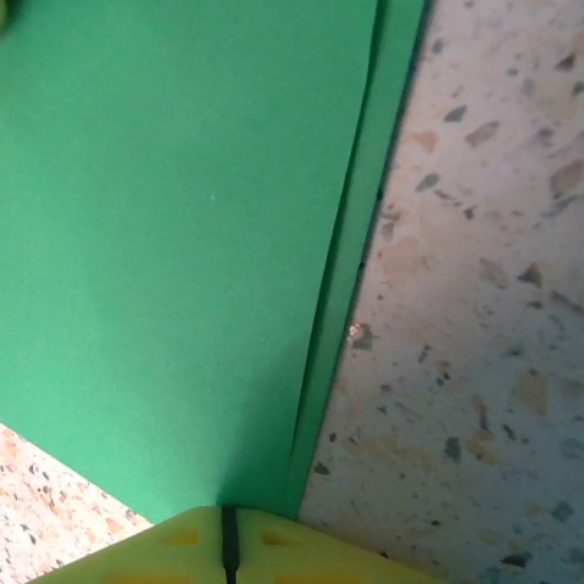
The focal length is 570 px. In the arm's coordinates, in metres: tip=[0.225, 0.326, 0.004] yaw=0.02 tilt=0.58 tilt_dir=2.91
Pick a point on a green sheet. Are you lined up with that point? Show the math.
Green sheet: at (151, 171)
Going straight down, the gripper lands at: (237, 533)
Gap right in the image ~ -0.012 m
Gap up in the image ~ 0.057 m
Image right, in the arm's axes = (cos(yaw), sin(yaw)) = (cos(0.02), sin(0.02)) = (1.000, 0.020)
Image up, in the arm's axes = (-sin(yaw), cos(yaw)) = (-0.020, 1.000)
Move = gap right * image right + gap up * image up = -0.012 * (1.000, 0.020) + 0.057 * (-0.020, 1.000) = (-0.013, 0.057) m
Goal = tip + move = (0.225, 0.326) + (-0.013, 0.057) = (0.212, 0.383) m
Distance to move = sqrt((-0.013)**2 + 0.057**2) = 0.058 m
Lined up (within 0.02 m)? 0.058 >= 0.02, so no
